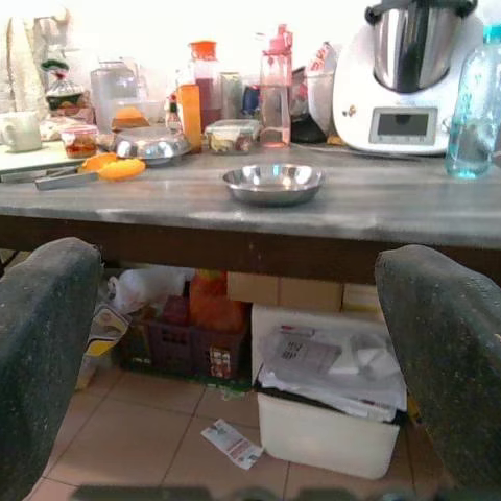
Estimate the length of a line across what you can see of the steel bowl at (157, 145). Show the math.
Real span ≈ 15.3 cm
Edge pixels: (115, 145), (189, 145)
Span in the image = 189 - 115 = 74 px
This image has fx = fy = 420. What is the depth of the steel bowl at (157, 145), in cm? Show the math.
Depth = focal length * real span / span in the image = 420 * 15.3 / 74 = 86.8 cm
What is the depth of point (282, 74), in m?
0.969
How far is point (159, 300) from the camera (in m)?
1.337
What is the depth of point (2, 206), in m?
0.654
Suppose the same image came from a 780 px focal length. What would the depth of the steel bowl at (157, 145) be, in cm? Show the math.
Depth = focal length * real span / span in the image = 780 * 15.3 / 74 = 161.3 cm
